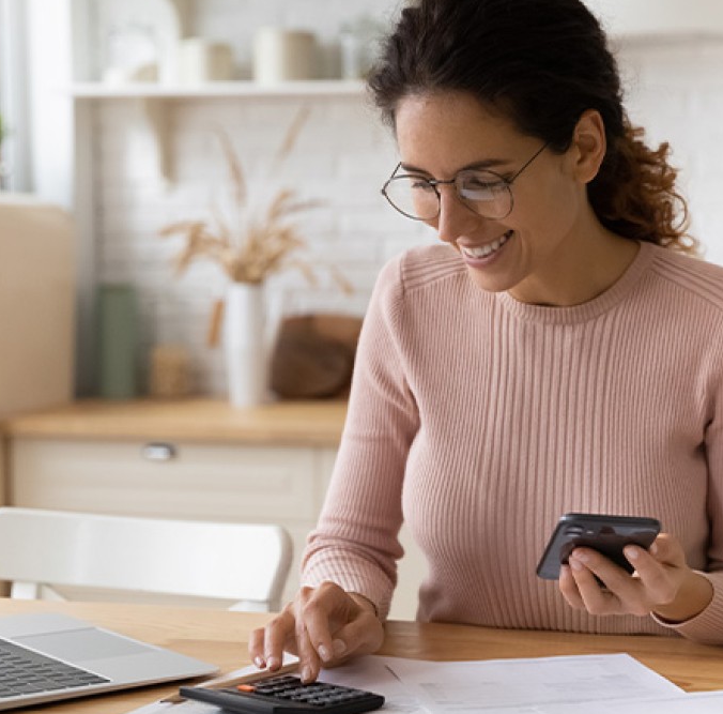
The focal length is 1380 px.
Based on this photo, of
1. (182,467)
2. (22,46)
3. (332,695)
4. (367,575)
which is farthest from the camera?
(22,46)

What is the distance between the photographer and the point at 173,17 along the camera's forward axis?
389 cm

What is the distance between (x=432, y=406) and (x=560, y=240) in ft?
0.91

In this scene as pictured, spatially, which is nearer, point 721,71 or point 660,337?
point 660,337

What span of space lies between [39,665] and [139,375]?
2.67m

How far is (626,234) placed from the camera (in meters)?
1.84

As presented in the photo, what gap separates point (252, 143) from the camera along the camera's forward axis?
13.0 feet

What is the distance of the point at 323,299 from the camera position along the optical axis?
3.95m

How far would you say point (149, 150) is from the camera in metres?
4.06

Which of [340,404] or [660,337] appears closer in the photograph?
[660,337]

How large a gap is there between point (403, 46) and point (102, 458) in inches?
80.5

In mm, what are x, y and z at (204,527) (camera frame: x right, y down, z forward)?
(-230, 250, 2025)

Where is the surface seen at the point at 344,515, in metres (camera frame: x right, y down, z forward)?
(-0.02, 0.21, 1.78)

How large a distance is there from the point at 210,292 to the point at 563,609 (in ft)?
8.17

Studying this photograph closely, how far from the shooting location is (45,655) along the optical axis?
148 cm

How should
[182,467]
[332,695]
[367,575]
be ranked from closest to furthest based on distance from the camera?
1. [332,695]
2. [367,575]
3. [182,467]

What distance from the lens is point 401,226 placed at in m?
3.86

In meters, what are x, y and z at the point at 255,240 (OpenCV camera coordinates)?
(-0.29, -0.32, 3.78)

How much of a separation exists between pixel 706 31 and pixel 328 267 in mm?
1225

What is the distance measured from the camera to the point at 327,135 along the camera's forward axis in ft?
12.8

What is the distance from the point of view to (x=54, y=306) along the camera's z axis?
3763 mm

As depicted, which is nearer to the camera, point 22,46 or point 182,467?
point 182,467

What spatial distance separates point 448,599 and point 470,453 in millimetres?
193
